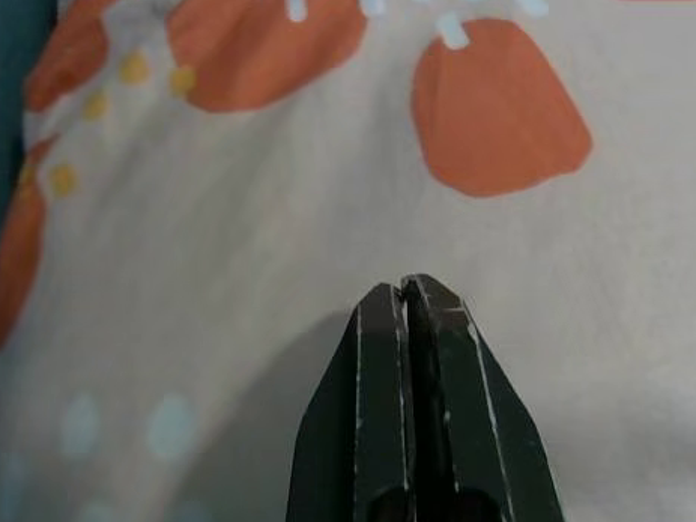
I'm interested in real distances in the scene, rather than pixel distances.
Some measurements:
* **dist the point at 564,297 to the point at 459,465:** 2 inches
* **the point at 459,465 camera distance:** 3 inches
* **camera-nearest of the point at 537,488 and the point at 562,21:** the point at 537,488
